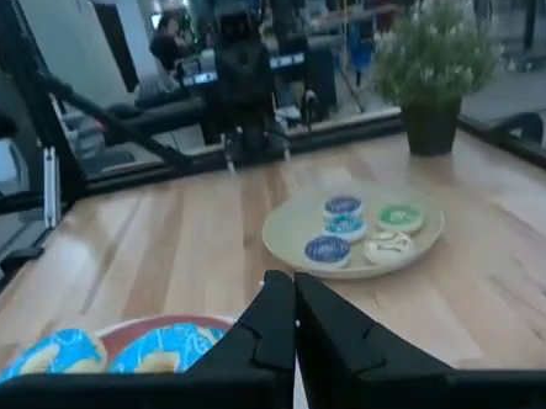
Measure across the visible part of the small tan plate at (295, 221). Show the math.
True size ≈ 19.2 cm
Edges: (263, 230), (441, 230)
Size in pixels = 441 - 263 = 178 px
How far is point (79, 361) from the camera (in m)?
0.25
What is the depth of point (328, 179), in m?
0.63
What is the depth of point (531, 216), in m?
0.43
